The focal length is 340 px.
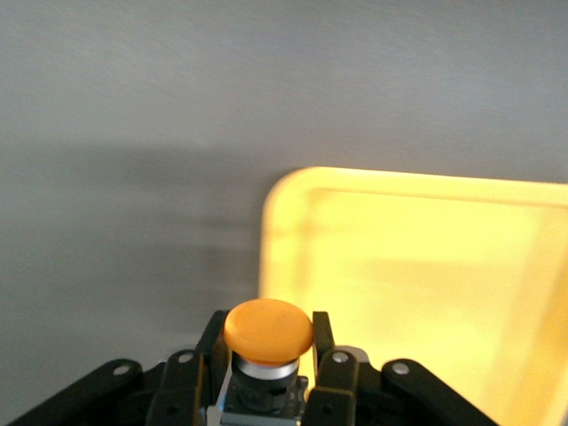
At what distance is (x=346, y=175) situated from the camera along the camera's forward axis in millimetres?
227

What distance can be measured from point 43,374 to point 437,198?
0.40 metres

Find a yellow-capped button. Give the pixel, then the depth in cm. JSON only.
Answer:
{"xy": [267, 333], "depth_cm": 14.4}

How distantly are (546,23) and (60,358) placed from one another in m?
0.48

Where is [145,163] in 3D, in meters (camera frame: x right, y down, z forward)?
(-0.108, -0.038, 0.260)

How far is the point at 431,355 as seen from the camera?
30.8 cm

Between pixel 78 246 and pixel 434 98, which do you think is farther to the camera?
pixel 78 246

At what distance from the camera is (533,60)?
23.0cm

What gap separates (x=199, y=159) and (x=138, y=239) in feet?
0.28

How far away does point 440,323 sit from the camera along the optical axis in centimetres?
29.6

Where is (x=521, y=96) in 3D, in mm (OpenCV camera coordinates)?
(164, -82, 237)

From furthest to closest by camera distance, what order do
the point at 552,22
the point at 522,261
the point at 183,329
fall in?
the point at 183,329, the point at 522,261, the point at 552,22

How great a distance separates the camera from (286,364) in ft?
0.46

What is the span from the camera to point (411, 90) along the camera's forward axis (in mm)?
238

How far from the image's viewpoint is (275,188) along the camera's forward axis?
0.865ft

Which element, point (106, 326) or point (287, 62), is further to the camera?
point (106, 326)

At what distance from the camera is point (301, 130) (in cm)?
24.9

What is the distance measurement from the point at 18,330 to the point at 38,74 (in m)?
0.23
